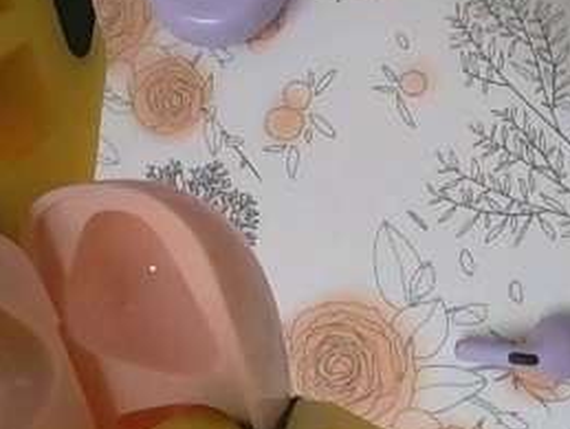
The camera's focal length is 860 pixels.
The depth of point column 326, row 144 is 0.270 metres.
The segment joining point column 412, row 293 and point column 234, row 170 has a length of 0.068 metres.
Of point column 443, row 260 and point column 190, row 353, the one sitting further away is point column 443, row 260.
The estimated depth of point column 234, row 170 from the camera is 0.277 metres.
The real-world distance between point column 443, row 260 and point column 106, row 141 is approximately 0.119 metres.
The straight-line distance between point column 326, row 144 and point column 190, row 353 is 0.192 metres.
